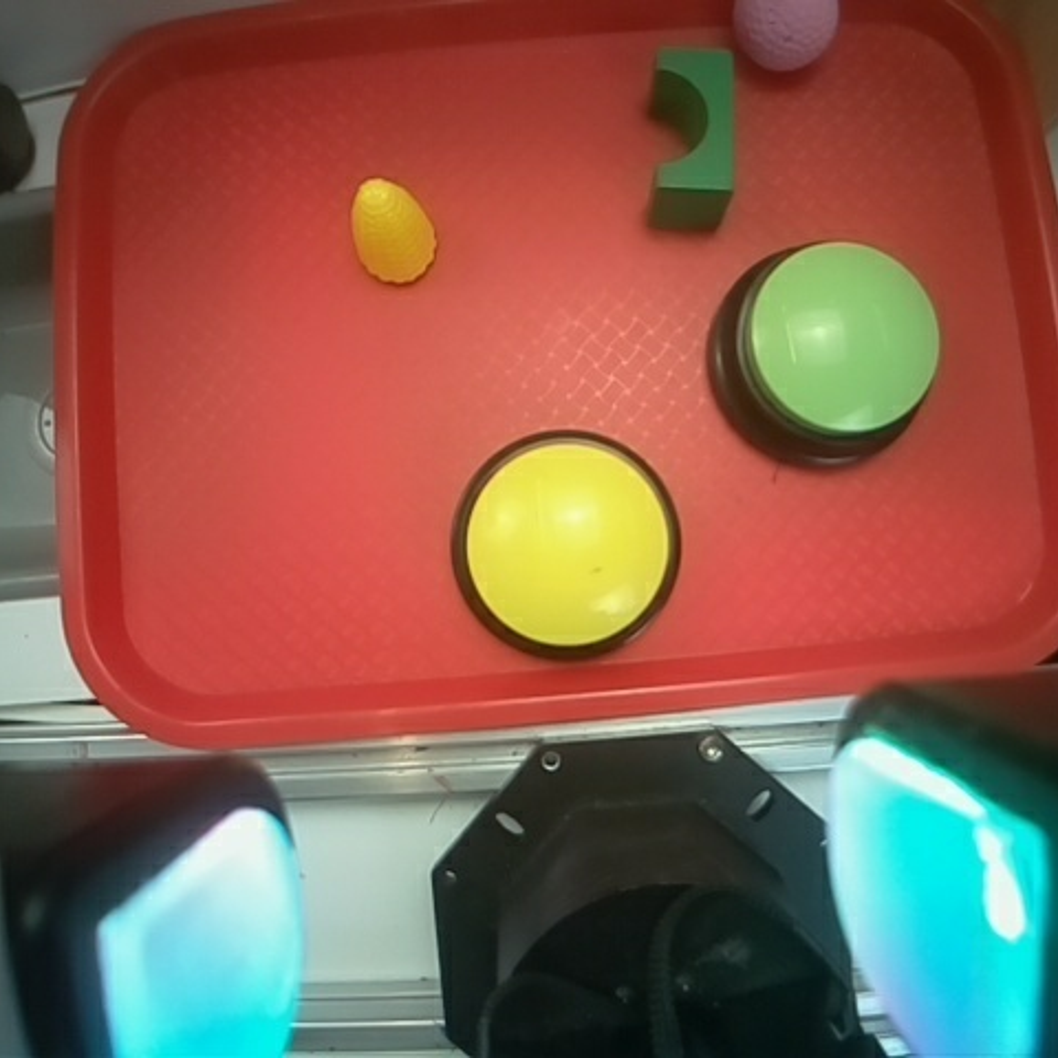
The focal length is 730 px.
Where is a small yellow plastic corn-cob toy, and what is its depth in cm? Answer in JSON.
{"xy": [393, 232], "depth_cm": 26.6}
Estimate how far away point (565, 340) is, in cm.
29.4
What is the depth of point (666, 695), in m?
0.281
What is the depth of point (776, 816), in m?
0.258
